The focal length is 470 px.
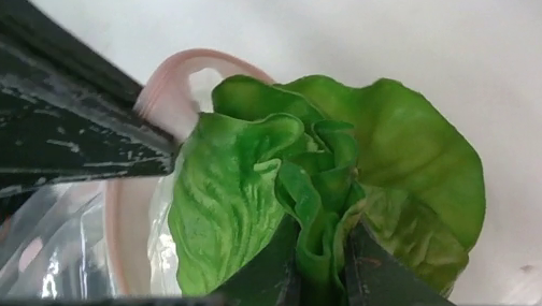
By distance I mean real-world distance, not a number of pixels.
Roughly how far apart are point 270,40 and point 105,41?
0.163 metres

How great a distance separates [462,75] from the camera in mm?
291

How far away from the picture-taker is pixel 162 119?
120mm

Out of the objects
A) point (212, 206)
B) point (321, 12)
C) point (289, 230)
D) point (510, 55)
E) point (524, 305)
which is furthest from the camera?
point (321, 12)

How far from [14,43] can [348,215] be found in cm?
8.1

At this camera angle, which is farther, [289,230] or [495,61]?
[495,61]

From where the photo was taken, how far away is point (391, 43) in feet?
1.036

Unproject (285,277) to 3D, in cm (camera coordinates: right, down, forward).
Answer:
(0.3, 2.3, 8.6)

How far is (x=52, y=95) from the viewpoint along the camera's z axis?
97mm

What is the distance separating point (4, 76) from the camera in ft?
0.300

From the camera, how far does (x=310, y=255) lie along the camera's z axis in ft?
0.320

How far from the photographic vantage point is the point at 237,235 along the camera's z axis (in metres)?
0.136

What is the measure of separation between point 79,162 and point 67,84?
0.064 feet

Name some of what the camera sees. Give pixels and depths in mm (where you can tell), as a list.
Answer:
- lettuce [325, 166]: 127 mm
- pink bowl [129, 212]

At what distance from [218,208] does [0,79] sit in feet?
0.218

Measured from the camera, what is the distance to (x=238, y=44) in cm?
36.7

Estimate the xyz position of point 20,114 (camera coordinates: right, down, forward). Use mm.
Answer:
(-49, -8, 97)

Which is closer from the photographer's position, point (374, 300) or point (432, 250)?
point (374, 300)
